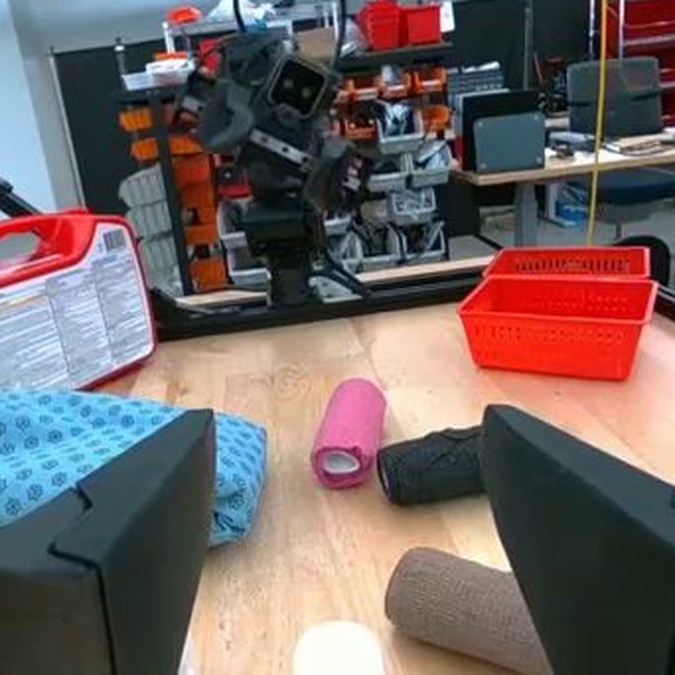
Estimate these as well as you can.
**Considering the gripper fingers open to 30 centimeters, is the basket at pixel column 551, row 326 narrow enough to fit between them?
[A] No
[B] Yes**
[B]

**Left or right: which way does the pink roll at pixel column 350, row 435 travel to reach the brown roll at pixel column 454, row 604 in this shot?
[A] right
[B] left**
[A]

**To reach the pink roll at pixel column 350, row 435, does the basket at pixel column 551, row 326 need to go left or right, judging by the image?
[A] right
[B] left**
[B]

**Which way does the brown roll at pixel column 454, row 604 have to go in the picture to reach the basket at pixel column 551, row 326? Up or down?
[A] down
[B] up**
[B]

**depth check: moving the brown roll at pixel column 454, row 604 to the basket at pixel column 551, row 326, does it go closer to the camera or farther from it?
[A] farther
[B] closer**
[A]

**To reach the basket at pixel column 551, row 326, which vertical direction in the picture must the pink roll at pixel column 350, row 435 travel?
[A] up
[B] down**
[A]

